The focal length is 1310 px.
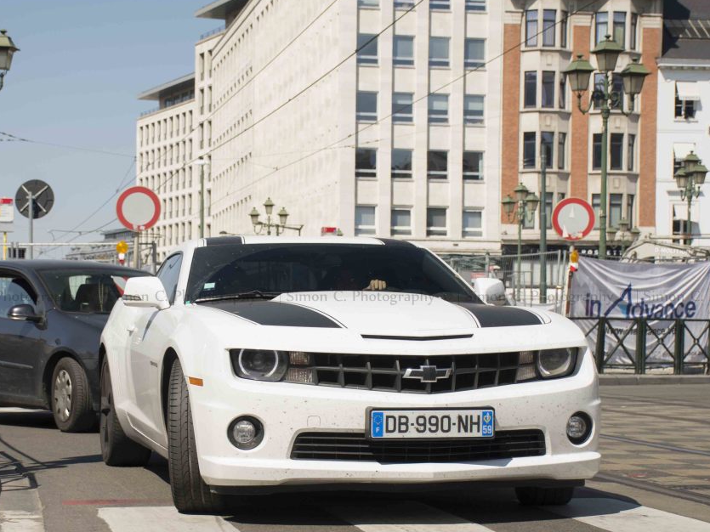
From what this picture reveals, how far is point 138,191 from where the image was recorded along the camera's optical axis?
17.8m

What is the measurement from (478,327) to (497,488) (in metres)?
1.25

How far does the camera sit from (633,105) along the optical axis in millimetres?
71053

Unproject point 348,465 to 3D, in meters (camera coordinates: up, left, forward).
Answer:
(-0.90, 0.03, 5.93)

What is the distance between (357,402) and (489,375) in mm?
699

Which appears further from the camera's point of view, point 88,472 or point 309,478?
point 88,472

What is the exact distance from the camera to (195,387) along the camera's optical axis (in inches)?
242

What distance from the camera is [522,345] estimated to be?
6.30m

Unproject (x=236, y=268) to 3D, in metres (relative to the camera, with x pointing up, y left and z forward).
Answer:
(-0.02, 0.67, 7.40)

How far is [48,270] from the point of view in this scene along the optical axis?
40.7 ft

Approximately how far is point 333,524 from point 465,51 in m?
66.2

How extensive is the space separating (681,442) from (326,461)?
628 cm

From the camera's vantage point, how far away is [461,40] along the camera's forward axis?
70.7m

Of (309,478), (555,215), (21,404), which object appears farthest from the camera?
(555,215)

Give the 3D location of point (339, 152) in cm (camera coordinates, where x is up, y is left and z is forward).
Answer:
(602, 82, 6985)

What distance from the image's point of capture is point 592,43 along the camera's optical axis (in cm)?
7120

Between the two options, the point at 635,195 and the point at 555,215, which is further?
the point at 635,195

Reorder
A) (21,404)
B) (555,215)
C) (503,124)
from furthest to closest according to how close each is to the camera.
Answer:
(503,124)
(555,215)
(21,404)

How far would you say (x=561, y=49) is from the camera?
233 ft

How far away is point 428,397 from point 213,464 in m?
1.03

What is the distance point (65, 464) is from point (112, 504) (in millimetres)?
2078

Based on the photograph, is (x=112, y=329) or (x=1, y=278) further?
(x=1, y=278)

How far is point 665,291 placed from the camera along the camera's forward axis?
24963mm
